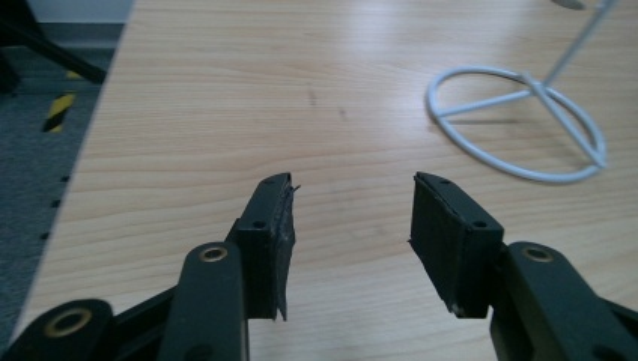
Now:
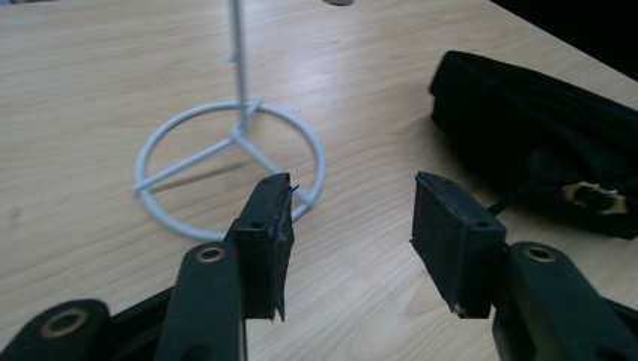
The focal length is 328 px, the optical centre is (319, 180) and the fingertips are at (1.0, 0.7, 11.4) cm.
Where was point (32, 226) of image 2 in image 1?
[356, 122]
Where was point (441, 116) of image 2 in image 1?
out of view
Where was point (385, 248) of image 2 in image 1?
out of view
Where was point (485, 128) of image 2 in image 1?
out of view
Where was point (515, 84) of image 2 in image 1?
out of view
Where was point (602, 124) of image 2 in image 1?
out of view
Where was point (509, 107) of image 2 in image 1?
out of view
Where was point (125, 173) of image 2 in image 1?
[418, 103]
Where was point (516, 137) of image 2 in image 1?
out of view
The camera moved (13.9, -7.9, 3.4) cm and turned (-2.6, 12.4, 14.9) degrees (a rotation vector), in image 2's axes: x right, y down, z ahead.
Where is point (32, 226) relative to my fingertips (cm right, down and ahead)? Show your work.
In image 1: (356, 122)
Lens distortion: small
Corrected for the turn = (356, 122) rotated by (2.6, -12.4, -14.9) degrees = (267, 108)
Shift in x = 267 - 32 = 235 px
Pixels from centre = 267 - 319 = -52 px
Depth = (focal length × move right - pixels from centre × move ahead) / shift = (328 × 13.9 - (-52) × 3.4) / 235 = (4559.2 - (-176.8)) / 235 = 4736 / 235 = 20.2 cm
Right of the camera ≈ -17.9 cm
Down from the camera ≈ 2.8 cm
Offset = (right, down, depth) - fingertips = (-17.9, 2.8, 20.2) - (1.0, 0.7, 11.4) = (-18.9, 2.1, 8.8) cm
Between the fingers? no
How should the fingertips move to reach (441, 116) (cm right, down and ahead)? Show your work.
In image 1: out of view, so can't triangulate
Depth by eye ≈ 28.3 cm
Right of the camera = (x - centre x) × depth / focal length = (441 - 319) × 28.3 / 328 = 10.5 cm
Down from the camera = (y - centre y) × depth / focal length = (116 - 180) × 28.3 / 328 = -5.5 cm
Offset = (right, down, depth) - fingertips = (10.5, -5.5, 28.3) - (1.0, 0.7, 11.4) = (9.5, -6.2, 16.9) cm
Between the fingers? no
